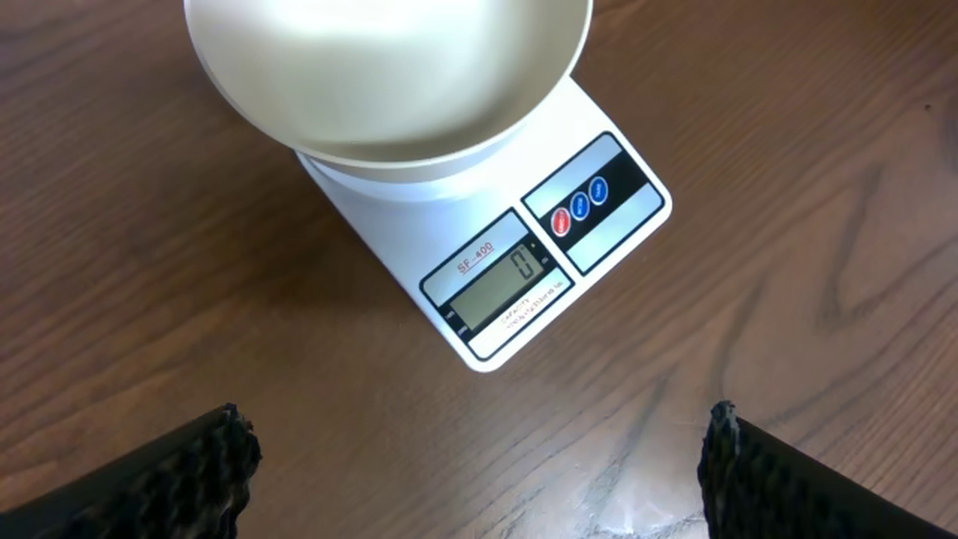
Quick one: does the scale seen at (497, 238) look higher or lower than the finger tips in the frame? Higher.
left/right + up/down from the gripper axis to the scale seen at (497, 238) Right: 0.9 cm, down: 2.9 cm.
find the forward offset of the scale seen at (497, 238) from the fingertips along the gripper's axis Approximately 17.5 cm.
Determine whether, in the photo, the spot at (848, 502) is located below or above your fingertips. Below.
